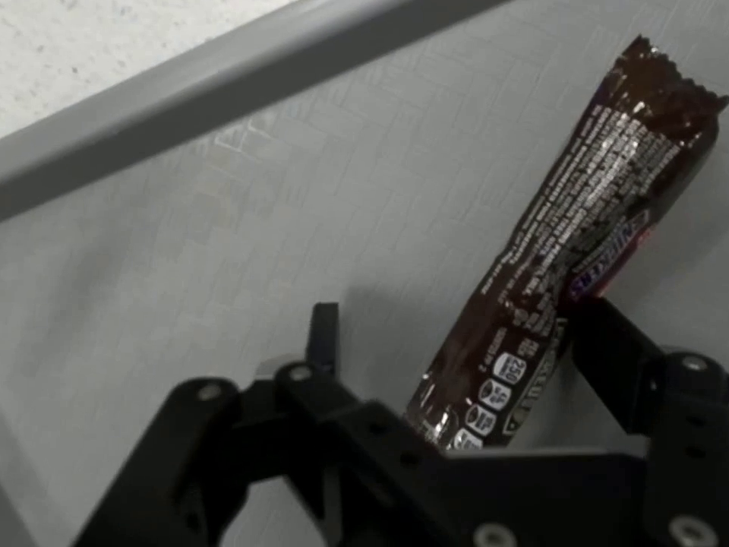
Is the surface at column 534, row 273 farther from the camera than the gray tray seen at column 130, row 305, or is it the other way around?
the gray tray seen at column 130, row 305
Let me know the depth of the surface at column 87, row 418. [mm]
204 millimetres
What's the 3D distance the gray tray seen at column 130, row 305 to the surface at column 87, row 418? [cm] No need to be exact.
5 centimetres
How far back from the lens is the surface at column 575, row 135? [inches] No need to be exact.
6 inches
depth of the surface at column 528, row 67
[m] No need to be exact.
0.16 metres
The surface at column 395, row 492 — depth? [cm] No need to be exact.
8 centimetres
